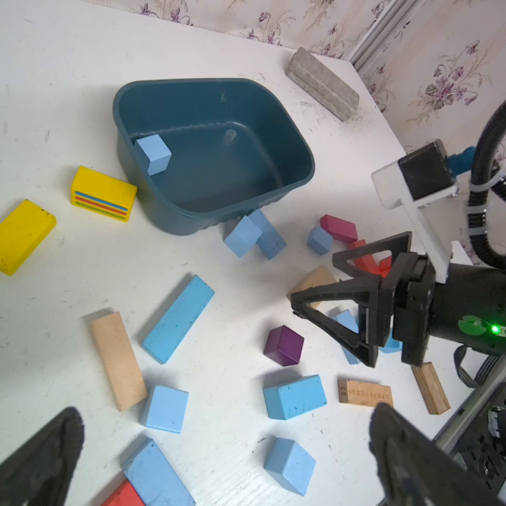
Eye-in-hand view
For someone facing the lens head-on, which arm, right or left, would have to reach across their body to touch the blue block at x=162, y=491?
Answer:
Left.
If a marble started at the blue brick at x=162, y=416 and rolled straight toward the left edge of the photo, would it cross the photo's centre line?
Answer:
No.
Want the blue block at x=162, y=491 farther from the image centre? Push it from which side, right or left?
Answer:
Right.
